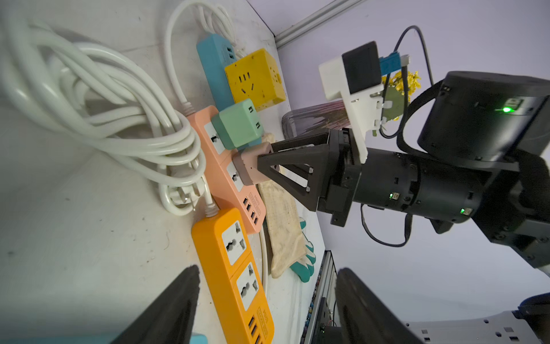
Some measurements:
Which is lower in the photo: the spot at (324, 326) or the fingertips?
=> In the photo, the spot at (324, 326) appears lower than the fingertips.
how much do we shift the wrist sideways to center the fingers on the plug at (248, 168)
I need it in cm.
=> 2.7 cm to the left to line up with the plug at (248, 168).
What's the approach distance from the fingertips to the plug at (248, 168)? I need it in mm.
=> Still 151 mm.
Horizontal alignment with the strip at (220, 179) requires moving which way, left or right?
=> The strip at (220, 179)? left.
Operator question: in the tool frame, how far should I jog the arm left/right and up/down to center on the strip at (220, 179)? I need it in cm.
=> To line the gripper up with the strip at (220, 179) in its own frame, it should move 5.8 cm to the left and 2.2 cm down.
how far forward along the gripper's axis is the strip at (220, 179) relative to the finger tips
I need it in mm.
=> 132 mm from the fingertips.
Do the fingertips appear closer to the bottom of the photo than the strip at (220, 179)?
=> Yes.
